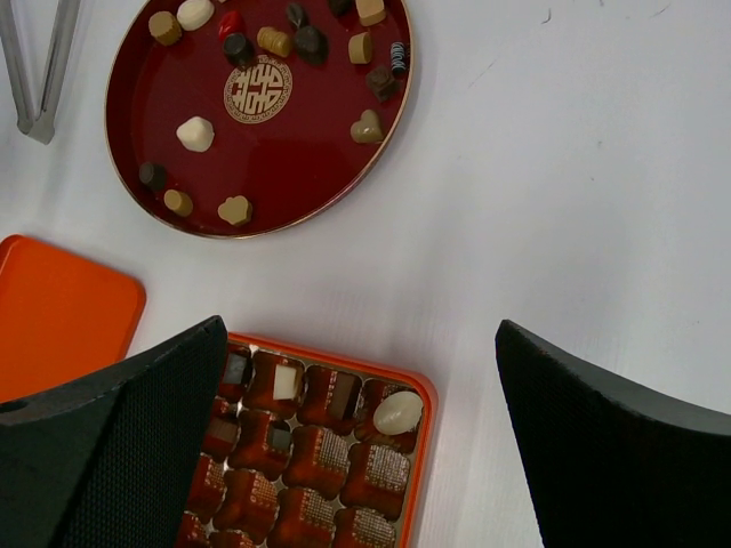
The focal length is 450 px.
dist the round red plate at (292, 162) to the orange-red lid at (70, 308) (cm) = 26.1
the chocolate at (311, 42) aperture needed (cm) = 3.0
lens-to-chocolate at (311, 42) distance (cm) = 39.5
